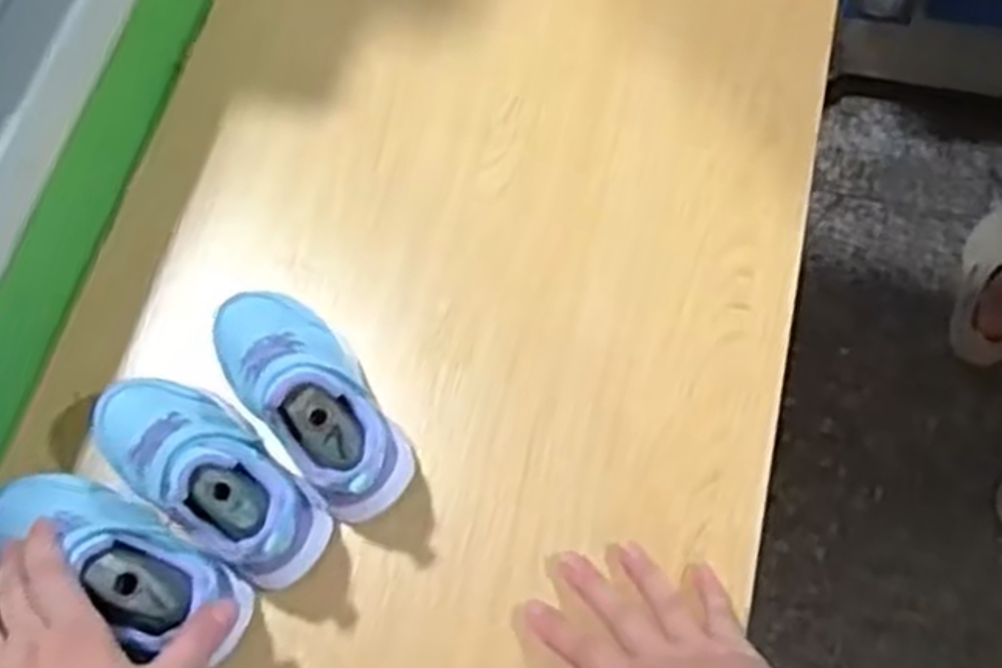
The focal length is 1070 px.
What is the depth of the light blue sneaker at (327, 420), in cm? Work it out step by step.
Edges: (230, 297), (397, 500)
Physical span across the view ≈ 16.1 cm
Apparent span = √((397 - 230)² + (500 - 297)²) = 263 px
Distance from the camera = focal length · physical span / apparent span = 1070 · 16.1 / 263 = 65.5 cm
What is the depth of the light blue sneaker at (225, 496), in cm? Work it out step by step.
Edges: (104, 390), (322, 555)
Physical span across the view ≈ 16.2 cm
Apparent span = √((322 - 104)² + (555 - 390)²) = 273 px
Distance from the camera = focal length · physical span / apparent span = 1070 · 16.2 / 273 = 63.5 cm
